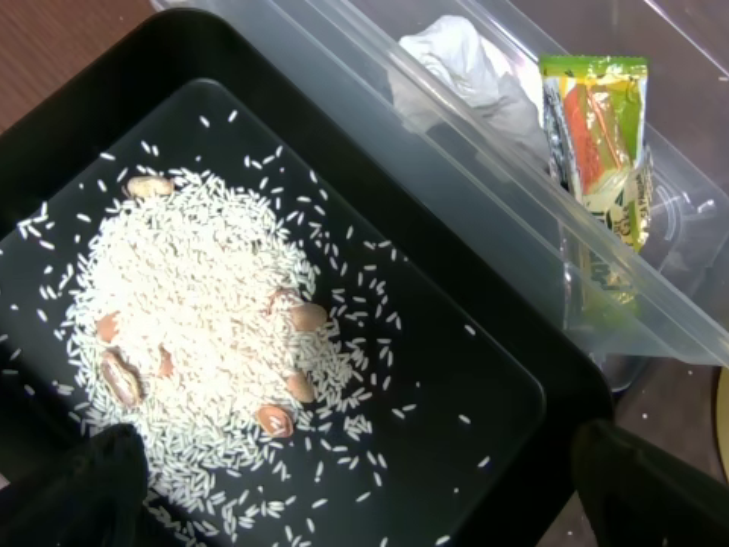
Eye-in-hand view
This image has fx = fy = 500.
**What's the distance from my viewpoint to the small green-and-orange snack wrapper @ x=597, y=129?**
248 millimetres

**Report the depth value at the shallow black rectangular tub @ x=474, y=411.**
243 millimetres

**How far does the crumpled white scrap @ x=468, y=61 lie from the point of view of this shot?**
235 millimetres

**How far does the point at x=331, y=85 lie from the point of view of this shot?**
194 millimetres

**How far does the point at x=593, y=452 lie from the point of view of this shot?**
90 millimetres

